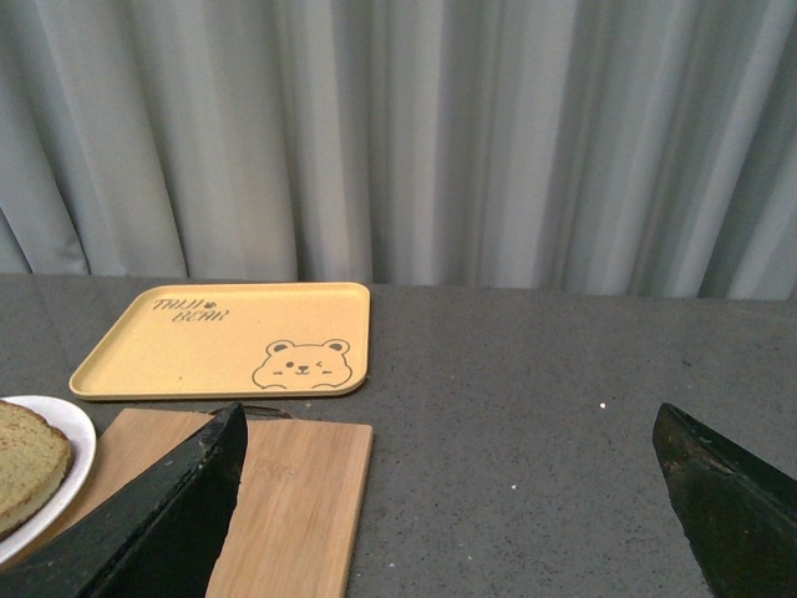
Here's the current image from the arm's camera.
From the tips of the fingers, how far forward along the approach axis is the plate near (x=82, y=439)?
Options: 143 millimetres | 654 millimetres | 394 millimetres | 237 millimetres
237 millimetres
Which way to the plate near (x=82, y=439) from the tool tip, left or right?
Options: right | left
left
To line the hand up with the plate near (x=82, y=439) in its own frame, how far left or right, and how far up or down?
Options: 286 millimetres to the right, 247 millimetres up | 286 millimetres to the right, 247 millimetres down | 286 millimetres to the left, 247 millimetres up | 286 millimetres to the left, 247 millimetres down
286 millimetres to the left, 247 millimetres down
